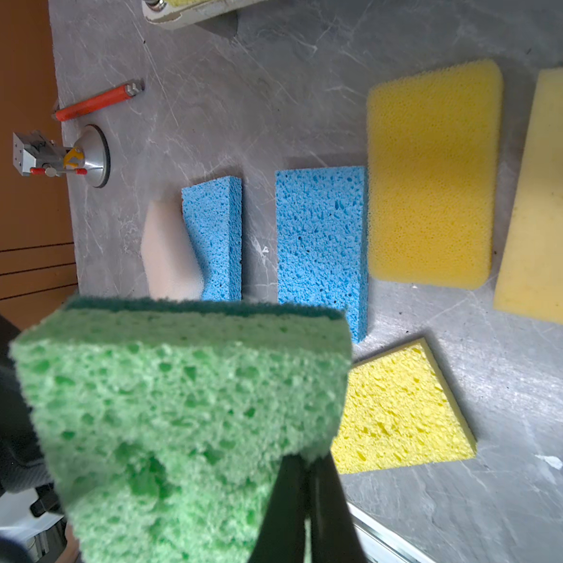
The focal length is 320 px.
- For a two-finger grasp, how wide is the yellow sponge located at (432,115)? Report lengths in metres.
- Something like 0.070 metres.
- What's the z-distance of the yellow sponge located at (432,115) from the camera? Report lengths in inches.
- Somewhere near 7.0 inches.
